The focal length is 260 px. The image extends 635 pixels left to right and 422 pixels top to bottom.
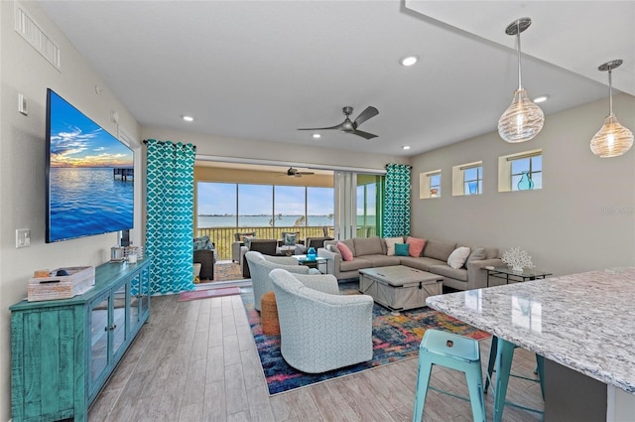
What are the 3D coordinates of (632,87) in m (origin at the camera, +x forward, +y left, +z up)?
(2.54, -3.03, 1.18)

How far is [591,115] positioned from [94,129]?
18.3ft

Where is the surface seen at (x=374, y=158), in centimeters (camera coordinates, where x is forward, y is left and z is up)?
(628, -136, 125)

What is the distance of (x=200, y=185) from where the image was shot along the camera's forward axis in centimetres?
802

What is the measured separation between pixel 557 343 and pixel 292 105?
3.43 meters

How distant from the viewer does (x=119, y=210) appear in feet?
9.27

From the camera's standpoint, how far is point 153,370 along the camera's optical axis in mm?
2277

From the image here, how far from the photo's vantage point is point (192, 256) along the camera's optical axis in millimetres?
4785

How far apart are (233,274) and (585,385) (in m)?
5.82

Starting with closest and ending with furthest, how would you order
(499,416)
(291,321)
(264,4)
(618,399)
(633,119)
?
(618,399)
(499,416)
(264,4)
(291,321)
(633,119)

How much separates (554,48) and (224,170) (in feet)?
25.5

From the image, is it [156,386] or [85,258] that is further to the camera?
[85,258]

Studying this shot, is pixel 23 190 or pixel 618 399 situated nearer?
pixel 618 399

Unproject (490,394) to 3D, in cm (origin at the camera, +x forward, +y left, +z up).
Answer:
(199, -130, -138)

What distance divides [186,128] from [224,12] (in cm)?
303

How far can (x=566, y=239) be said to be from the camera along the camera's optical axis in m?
3.66

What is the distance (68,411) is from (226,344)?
128 centimetres

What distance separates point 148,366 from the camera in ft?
7.65

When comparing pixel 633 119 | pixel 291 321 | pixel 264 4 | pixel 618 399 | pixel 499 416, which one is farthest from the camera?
pixel 633 119

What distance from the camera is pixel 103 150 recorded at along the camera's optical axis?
242cm

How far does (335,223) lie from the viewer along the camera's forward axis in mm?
6430

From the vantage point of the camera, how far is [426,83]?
9.62 feet

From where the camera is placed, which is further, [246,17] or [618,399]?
[246,17]
